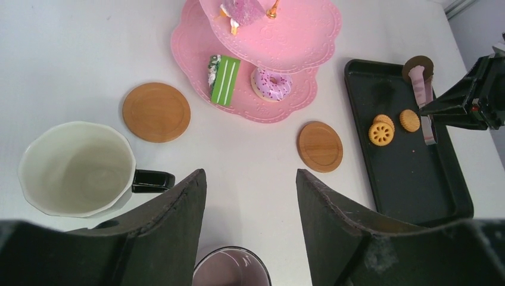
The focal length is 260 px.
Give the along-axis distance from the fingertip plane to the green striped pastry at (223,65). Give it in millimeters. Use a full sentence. Measured along the approach axis, the fingertips are short of the green striped pastry at (223,65) by 243 millimeters.
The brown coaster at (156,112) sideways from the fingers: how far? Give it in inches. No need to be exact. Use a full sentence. The lateral offset of the brown coaster at (156,112) from the gripper fingertips is 5 inches left.
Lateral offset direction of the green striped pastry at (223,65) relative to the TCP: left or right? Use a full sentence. The green striped pastry at (223,65) lies to the gripper's left.
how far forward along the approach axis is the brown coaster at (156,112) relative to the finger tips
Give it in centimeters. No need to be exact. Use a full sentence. The brown coaster at (156,112) lies ahead of the gripper tips, along the gripper axis, by 18 centimeters.
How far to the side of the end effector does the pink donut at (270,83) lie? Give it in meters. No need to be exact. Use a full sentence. The side offset from the fingertips to the pink donut at (270,83) works out to 0.03 meters right.
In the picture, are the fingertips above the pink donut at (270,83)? No.
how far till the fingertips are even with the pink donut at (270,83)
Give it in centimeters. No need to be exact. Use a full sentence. Looking down the gripper's axis, the fingertips are behind the pink donut at (270,83) by 25 centimeters.
